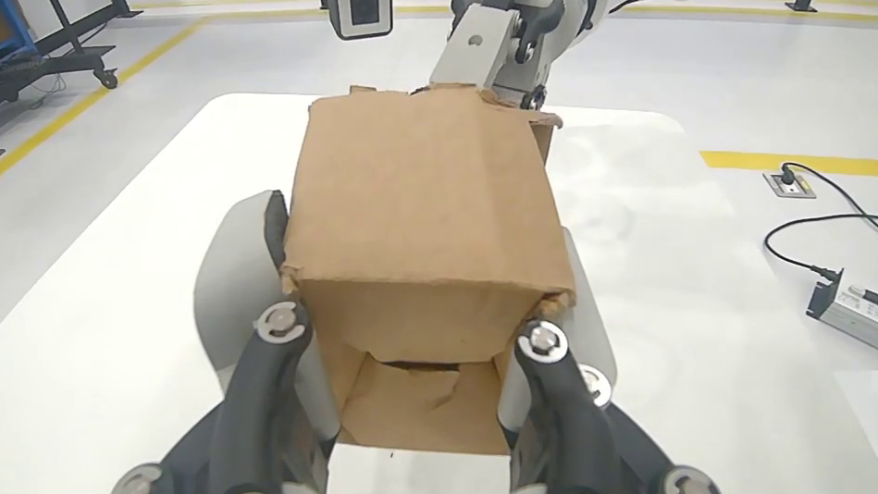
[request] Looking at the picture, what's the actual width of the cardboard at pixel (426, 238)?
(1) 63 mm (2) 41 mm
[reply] (1)
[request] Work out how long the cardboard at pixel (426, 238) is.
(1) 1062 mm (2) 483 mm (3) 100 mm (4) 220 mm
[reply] (3)
